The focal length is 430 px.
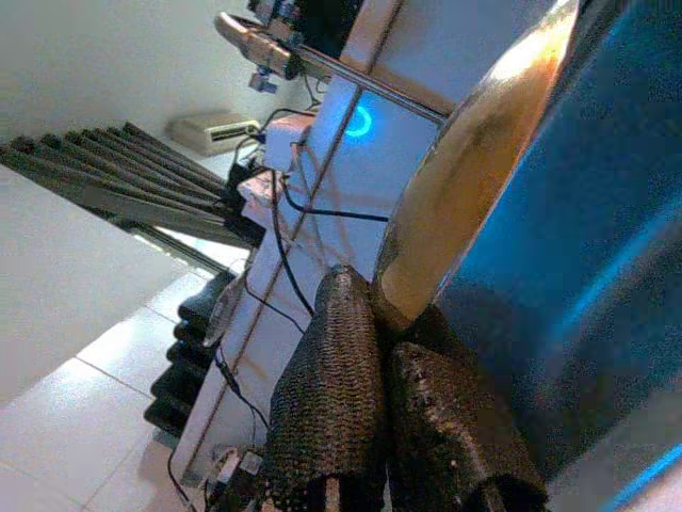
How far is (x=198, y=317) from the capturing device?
780 millimetres

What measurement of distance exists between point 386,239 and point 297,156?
490 millimetres

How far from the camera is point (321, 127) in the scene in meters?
0.548

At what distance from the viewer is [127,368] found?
1.062 metres

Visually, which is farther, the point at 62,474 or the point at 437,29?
the point at 62,474

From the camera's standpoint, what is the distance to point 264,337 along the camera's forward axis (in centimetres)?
70.5

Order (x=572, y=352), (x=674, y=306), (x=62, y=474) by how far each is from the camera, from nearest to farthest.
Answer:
1. (x=674, y=306)
2. (x=572, y=352)
3. (x=62, y=474)

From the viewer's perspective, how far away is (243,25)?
34.7 cm

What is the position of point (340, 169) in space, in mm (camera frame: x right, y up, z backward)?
(0, 109, -575)

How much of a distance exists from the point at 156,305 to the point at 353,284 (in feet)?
4.380

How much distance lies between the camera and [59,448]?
0.854 m

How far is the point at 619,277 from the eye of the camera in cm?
43.5

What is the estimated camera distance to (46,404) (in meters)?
0.911

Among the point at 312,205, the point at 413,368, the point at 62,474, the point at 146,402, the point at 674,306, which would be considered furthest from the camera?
the point at 146,402

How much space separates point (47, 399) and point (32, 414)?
4.0cm

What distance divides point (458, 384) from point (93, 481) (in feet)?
3.339

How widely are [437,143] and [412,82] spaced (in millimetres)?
485

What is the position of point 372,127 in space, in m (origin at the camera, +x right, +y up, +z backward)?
(0.041, 0.155, -0.542)

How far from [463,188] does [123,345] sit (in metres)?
1.230

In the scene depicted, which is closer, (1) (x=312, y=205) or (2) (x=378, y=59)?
(2) (x=378, y=59)

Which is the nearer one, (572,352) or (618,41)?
(618,41)

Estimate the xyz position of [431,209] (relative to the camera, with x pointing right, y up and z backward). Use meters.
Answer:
(0.015, 0.006, -0.069)

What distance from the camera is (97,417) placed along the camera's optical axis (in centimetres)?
93.3
